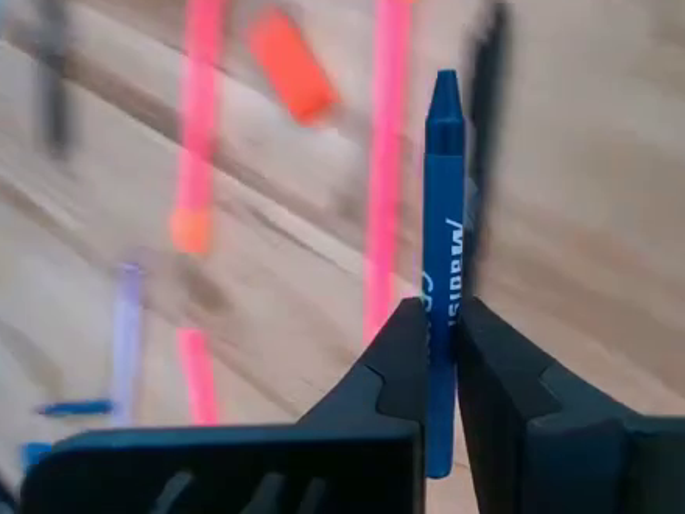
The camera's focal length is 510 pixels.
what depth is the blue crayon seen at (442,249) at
9.4 centimeters
